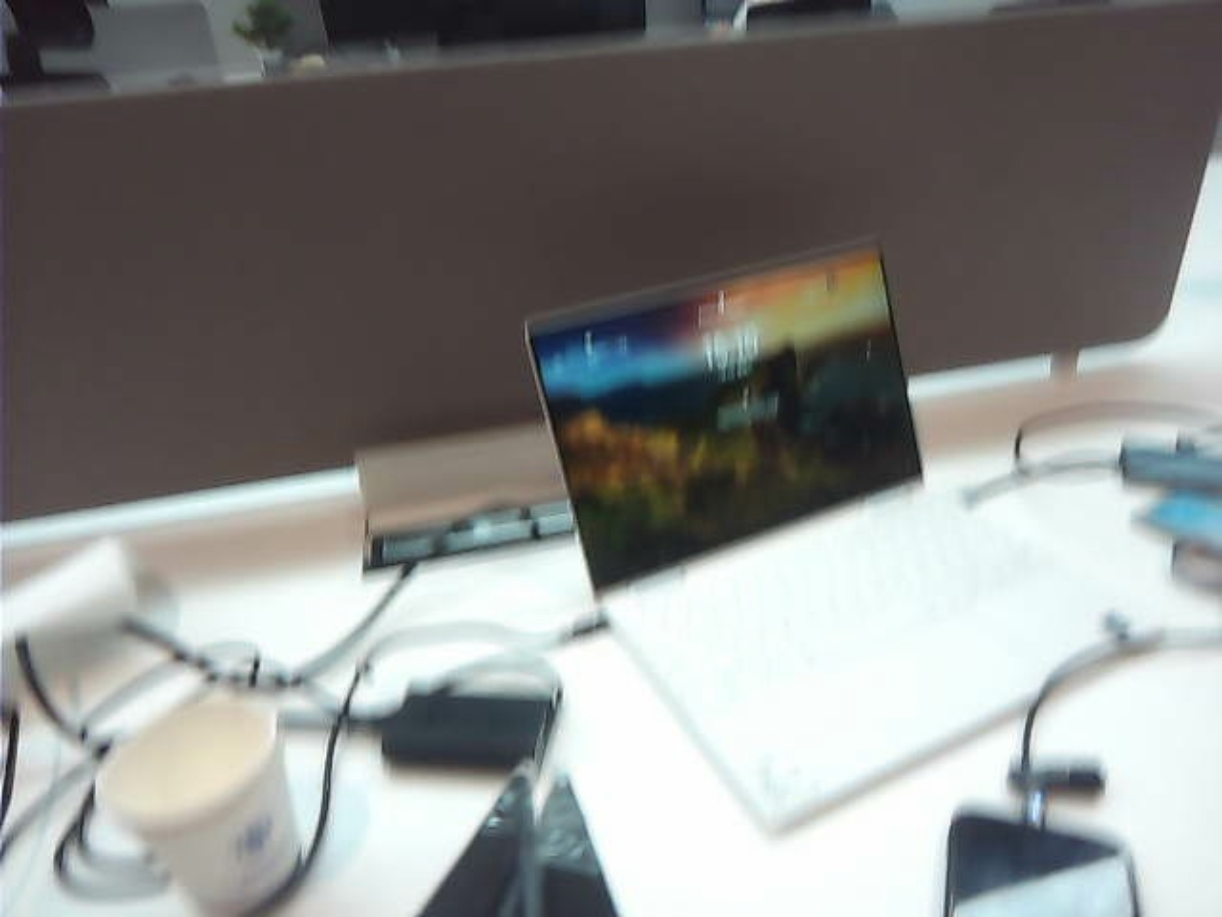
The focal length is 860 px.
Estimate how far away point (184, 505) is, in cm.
76.6
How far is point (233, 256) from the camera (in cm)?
64.5
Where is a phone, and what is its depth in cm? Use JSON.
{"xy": [1007, 868], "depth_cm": 41.1}
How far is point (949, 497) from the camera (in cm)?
68.3
